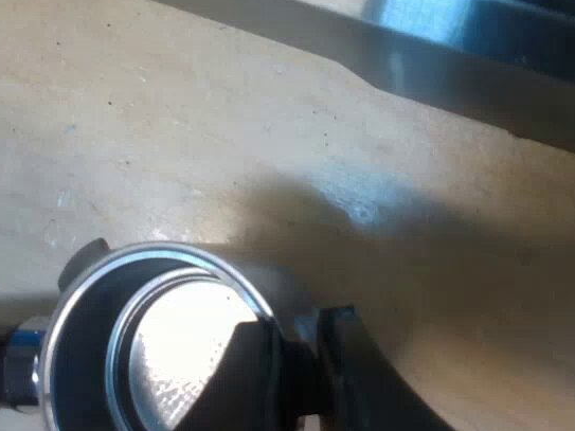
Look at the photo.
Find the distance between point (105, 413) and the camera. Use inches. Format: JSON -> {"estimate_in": 5.7}
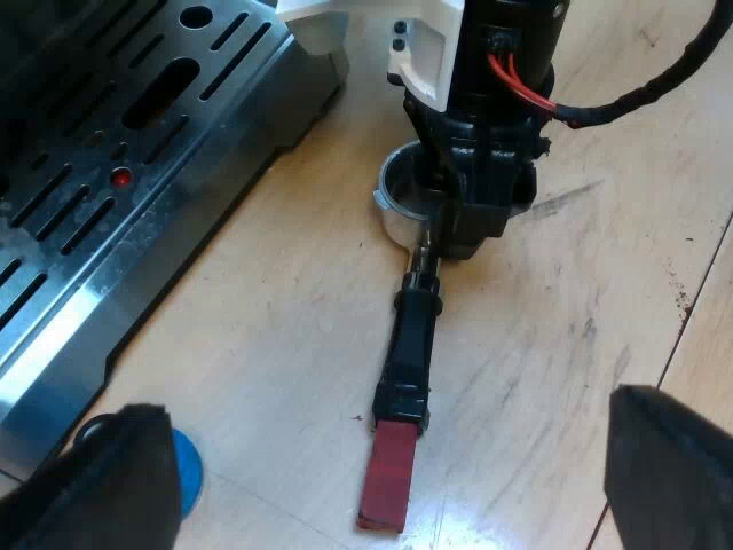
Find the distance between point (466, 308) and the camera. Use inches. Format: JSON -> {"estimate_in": 14.9}
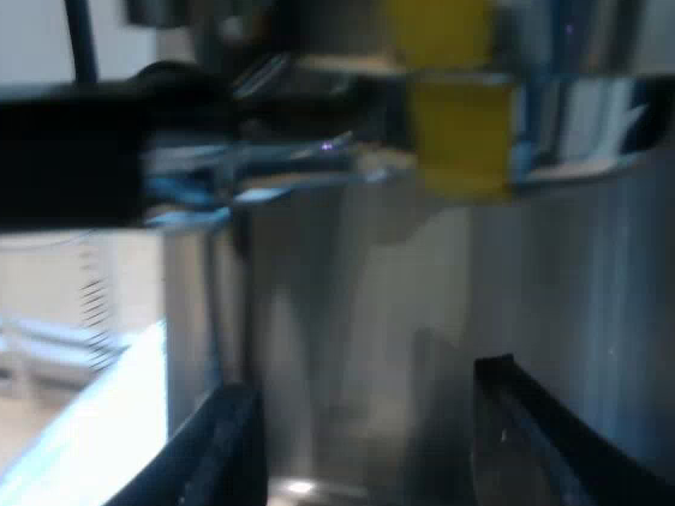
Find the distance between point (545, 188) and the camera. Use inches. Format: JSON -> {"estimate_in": 4.6}
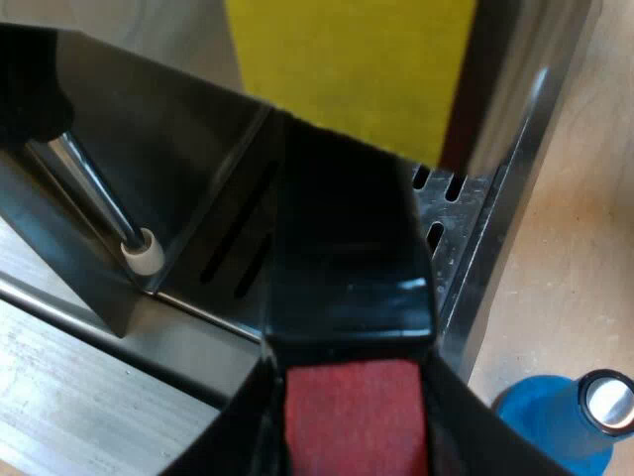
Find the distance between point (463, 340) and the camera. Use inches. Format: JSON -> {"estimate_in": 9.5}
